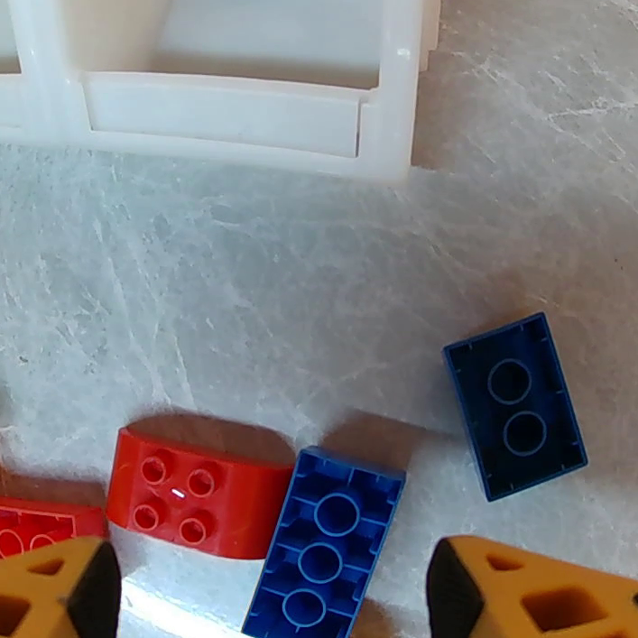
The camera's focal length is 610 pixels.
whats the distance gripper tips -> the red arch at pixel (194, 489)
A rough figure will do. 9 cm.
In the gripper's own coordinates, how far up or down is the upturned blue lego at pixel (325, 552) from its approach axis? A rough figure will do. Down: 7 cm.
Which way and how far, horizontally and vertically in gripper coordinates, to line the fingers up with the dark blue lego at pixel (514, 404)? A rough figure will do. Right: 7 cm, down: 3 cm.
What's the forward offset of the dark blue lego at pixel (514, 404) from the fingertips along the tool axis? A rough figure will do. 6 cm.
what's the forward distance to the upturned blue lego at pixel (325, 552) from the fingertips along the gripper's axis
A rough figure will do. 5 cm.
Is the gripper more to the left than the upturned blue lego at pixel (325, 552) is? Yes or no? Yes.
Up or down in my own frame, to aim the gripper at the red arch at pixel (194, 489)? Down.
